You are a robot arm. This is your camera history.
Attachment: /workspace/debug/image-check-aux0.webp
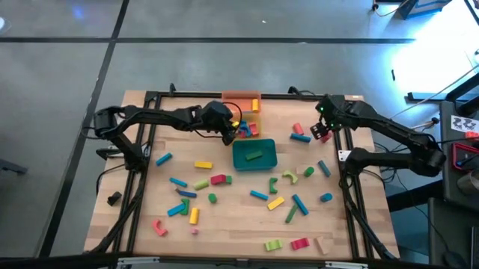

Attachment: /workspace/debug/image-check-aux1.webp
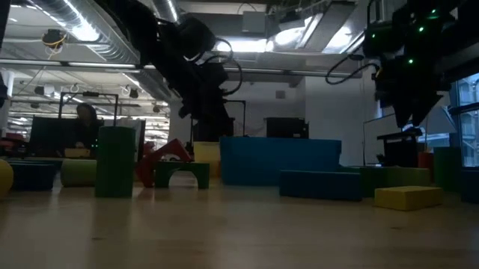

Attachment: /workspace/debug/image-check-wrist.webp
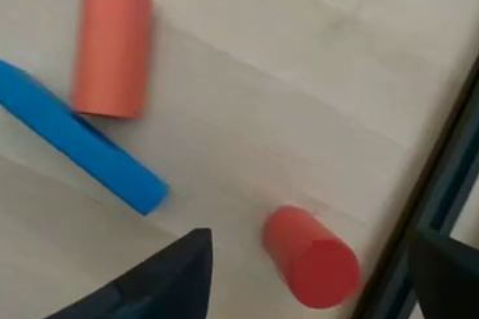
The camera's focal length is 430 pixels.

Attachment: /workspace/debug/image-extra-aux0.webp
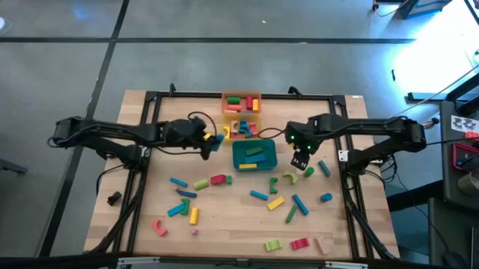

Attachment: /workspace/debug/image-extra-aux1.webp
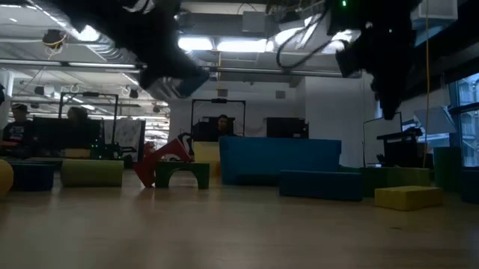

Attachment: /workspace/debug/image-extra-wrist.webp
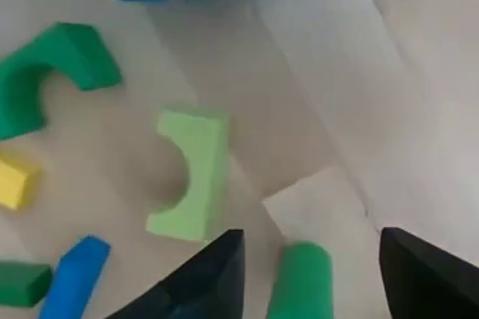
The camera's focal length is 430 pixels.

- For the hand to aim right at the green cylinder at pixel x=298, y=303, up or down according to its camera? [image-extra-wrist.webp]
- Move down in the image.
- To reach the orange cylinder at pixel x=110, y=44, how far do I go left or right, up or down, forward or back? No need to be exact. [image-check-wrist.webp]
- 8 cm left, 5 cm up and 10 cm forward, gripper frame.
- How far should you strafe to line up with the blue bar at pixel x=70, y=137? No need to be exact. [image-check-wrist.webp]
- 10 cm left.
